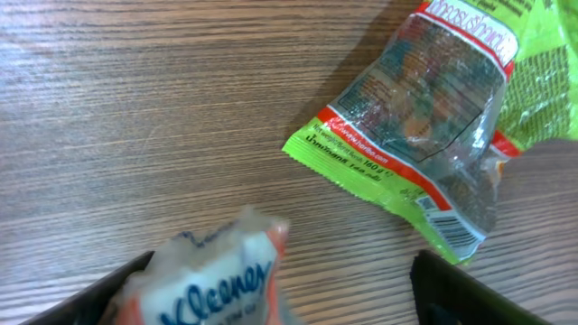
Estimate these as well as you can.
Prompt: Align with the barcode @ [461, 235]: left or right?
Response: right

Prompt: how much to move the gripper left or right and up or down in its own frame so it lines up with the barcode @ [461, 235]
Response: 10.2 cm to the right / 4.2 cm down

